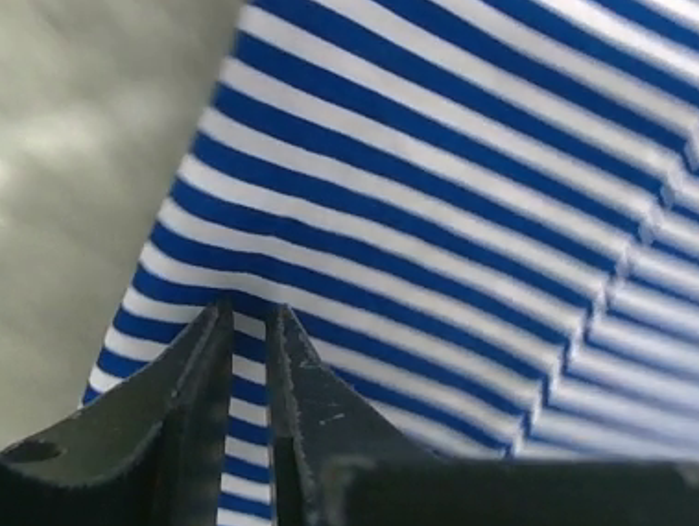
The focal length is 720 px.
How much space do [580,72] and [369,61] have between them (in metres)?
0.046

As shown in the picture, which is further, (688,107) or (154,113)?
(688,107)

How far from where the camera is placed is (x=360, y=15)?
0.133m

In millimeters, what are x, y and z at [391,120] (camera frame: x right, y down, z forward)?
(8, -28, 144)

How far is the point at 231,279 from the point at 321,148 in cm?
3.3

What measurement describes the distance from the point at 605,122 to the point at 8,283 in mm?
128

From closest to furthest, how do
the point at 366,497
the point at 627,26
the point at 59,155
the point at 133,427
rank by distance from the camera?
the point at 366,497 < the point at 133,427 < the point at 59,155 < the point at 627,26

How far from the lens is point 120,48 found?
0.408 ft

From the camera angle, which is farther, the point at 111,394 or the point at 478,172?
the point at 478,172

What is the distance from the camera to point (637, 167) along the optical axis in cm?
16.7

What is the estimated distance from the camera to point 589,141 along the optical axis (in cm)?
16.0

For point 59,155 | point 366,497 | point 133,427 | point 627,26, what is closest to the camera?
point 366,497

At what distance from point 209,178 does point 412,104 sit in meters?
0.043

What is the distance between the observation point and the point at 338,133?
0.142 m

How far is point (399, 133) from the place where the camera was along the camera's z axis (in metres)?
0.146

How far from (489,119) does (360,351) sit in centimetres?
5.8

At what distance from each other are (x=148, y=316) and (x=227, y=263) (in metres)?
0.020

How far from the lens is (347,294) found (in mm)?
158

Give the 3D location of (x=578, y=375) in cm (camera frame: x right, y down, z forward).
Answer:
(5.7, 2.8, 18.8)

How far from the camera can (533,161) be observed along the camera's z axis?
158 millimetres

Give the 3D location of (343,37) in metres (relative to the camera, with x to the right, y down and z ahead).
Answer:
(-0.001, -0.042, 0.134)

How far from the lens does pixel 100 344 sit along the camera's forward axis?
14.6cm

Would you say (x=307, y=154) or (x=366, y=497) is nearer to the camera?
(x=366, y=497)
